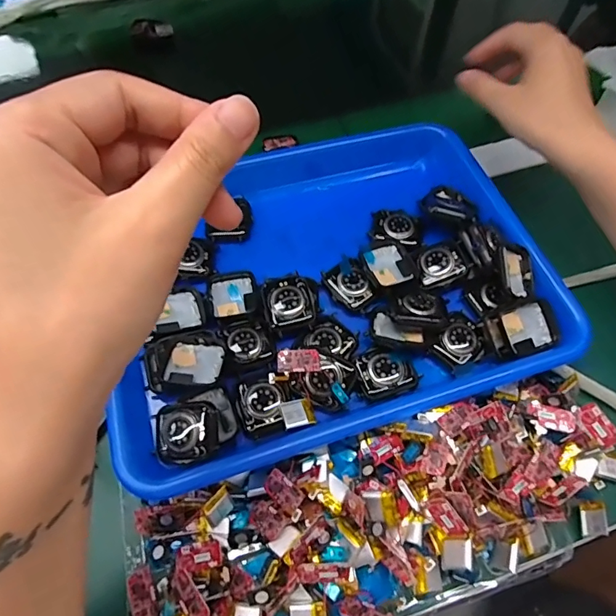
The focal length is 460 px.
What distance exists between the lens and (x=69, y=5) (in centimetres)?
59.0

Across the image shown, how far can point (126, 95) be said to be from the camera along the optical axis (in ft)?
0.46

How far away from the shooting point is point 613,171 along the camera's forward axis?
0.32 meters

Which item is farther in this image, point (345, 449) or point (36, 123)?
point (345, 449)

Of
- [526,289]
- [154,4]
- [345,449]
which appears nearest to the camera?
[345,449]

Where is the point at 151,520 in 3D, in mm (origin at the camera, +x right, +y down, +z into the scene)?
(-95, 129, 280)

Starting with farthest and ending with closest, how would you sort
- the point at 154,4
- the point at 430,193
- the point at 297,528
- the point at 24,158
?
1. the point at 154,4
2. the point at 430,193
3. the point at 297,528
4. the point at 24,158

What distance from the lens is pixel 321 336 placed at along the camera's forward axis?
1.076ft

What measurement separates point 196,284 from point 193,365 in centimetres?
6.7

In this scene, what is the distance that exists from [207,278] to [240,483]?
150 millimetres

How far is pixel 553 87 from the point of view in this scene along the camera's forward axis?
1.102 feet

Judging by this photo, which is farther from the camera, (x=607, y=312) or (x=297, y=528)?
(x=607, y=312)

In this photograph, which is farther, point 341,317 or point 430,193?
point 430,193

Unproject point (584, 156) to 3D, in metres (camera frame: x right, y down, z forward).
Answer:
(0.199, -0.108, 0.330)

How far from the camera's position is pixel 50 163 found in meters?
0.12

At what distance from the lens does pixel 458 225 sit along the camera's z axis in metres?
0.37

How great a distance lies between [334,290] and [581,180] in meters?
0.20

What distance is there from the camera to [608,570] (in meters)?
0.73

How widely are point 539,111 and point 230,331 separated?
0.28m

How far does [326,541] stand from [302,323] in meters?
0.14

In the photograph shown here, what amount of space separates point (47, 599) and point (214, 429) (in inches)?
5.33

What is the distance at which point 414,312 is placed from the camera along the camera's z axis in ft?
1.08

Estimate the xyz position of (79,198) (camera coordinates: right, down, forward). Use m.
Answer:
(-0.063, -0.030, 0.126)
